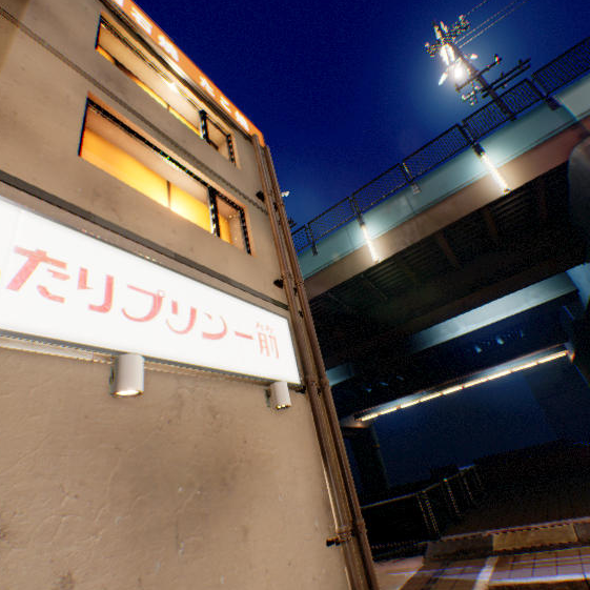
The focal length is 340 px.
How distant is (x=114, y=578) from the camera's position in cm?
297

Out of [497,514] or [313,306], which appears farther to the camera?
[313,306]

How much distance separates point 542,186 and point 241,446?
42.4ft

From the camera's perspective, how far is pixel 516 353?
26.5 m

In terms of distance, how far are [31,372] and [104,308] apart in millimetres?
931

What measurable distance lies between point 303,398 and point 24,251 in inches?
196

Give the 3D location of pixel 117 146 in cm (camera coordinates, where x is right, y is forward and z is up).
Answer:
(-336, 656, 280)

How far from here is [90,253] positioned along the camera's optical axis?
4.06 metres

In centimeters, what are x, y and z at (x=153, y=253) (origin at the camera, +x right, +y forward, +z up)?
(-215, 519, 62)

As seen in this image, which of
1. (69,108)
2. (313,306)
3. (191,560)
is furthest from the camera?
(313,306)

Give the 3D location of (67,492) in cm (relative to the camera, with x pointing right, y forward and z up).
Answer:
(-202, 300, -177)

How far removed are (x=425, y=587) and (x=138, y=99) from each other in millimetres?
10772

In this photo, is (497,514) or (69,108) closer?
(69,108)

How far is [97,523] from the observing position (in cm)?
306

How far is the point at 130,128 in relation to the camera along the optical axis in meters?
6.37

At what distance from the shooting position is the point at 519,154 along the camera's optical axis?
11.7 m

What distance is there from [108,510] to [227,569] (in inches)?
64.2

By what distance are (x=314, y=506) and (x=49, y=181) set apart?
6099 mm

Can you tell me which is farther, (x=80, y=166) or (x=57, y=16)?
(x=57, y=16)

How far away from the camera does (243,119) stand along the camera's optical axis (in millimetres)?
10795

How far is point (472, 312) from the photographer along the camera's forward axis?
19.1m

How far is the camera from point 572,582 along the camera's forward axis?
488cm

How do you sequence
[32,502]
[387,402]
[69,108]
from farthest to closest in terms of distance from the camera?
1. [387,402]
2. [69,108]
3. [32,502]
